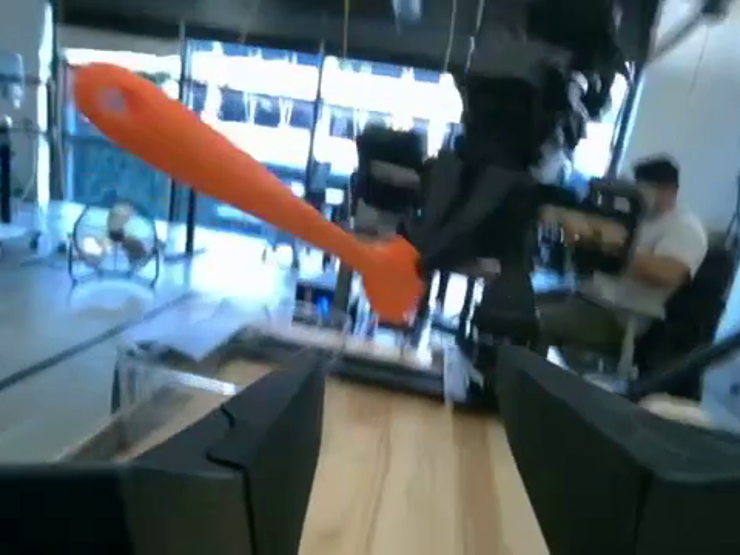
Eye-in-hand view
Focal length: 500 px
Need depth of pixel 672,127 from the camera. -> 4.01m
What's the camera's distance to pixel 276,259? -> 4.87m
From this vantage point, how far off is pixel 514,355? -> 0.10m
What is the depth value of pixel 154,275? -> 3.83m
